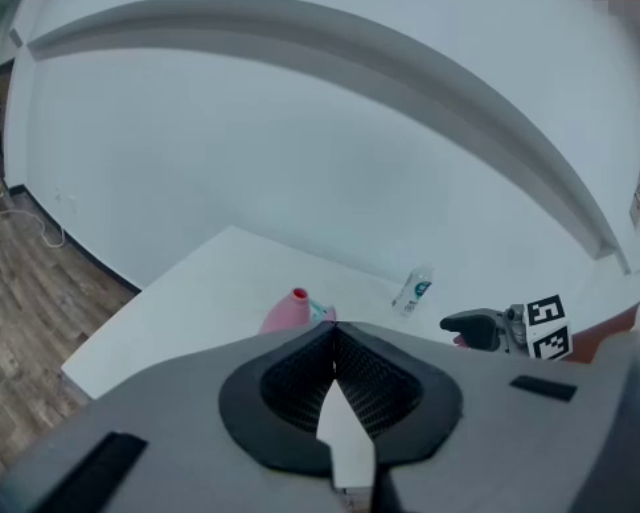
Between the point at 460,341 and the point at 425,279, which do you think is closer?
the point at 460,341

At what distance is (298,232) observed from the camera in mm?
722

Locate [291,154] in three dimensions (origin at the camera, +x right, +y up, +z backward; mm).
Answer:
(-99, 339, -605)

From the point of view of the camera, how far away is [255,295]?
0.462 m

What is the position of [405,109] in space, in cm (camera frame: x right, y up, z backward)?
(27.6, 47.4, -50.3)

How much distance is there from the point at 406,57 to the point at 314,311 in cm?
77.0

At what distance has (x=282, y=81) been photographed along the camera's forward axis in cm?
50.0

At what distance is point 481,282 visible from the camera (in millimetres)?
753

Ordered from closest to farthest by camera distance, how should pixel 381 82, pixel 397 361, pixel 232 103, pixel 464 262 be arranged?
pixel 397 361 → pixel 381 82 → pixel 232 103 → pixel 464 262

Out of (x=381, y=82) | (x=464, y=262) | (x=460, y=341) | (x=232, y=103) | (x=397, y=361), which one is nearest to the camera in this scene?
(x=397, y=361)

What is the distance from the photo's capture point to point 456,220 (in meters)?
0.647

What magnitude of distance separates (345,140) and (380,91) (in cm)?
20.3

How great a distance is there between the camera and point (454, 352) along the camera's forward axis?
0.070m

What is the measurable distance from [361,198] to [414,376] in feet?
2.113

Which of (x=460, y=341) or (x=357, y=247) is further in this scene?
(x=357, y=247)

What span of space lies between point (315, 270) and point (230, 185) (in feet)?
1.432

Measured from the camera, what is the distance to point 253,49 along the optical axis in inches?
17.73

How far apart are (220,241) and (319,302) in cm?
35.2

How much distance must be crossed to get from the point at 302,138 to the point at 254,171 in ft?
0.667

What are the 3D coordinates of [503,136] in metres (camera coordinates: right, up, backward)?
(0.687, 0.426, -0.485)

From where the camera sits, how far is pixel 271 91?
1.700 ft

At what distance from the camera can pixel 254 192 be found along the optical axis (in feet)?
2.212

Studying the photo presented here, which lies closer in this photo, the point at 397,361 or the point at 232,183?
the point at 397,361
